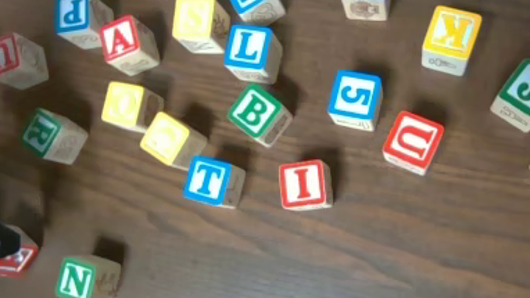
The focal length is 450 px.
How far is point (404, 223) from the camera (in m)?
0.31
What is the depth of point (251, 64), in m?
0.31
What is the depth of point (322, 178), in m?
0.29
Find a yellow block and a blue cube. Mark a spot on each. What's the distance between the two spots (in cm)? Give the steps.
Yellow block: at (454, 27), depth ~ 28.3 cm
Blue cube: at (355, 100), depth ~ 29.3 cm
Difference across the image ~ 7.6 cm
Depth difference = 29.3 - 28.3 = 1.0 cm
Total distance = sqrt(difference across the image**2 + depth difference**2) = sqrt(7.6**2 + 1.0**2) = 7.7 cm
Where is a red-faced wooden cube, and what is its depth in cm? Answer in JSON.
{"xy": [10, 266], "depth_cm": 35.8}
